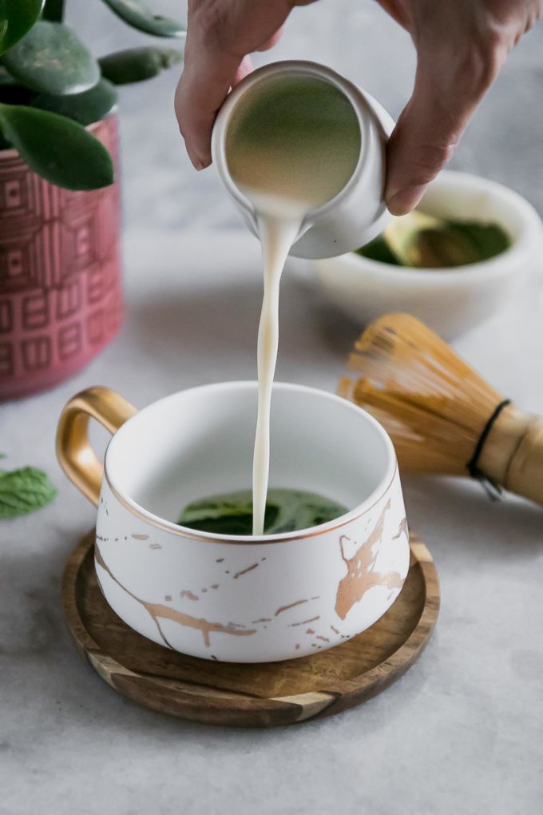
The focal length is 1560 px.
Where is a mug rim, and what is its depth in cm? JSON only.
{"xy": [259, 538], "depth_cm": 52.4}
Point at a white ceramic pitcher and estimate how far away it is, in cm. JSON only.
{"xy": [358, 191], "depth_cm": 54.7}
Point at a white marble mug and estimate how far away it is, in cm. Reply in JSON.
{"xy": [240, 568], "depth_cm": 52.7}
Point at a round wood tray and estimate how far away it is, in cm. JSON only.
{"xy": [251, 681], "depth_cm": 55.3}
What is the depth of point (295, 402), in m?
0.622
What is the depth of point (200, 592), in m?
0.532
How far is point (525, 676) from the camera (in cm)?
57.7
